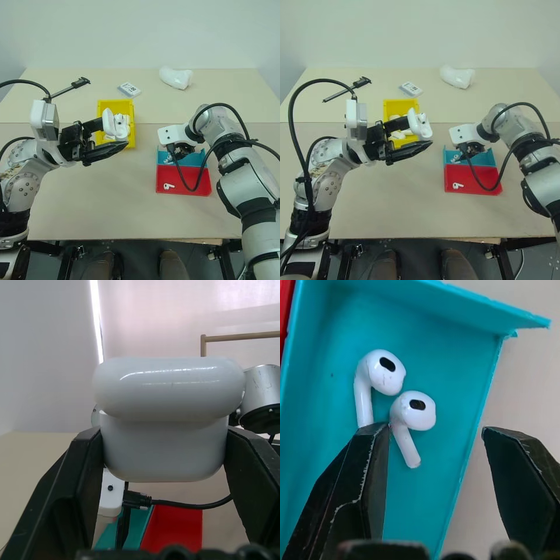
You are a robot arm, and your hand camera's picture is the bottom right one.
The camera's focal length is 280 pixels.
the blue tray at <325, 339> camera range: 12 centimetres
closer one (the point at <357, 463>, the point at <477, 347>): the point at <357, 463>
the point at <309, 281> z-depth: 9 centimetres
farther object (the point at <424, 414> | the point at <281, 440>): the point at <424, 414>
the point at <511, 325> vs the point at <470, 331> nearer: the point at <511, 325>
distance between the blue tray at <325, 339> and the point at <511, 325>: 8 centimetres
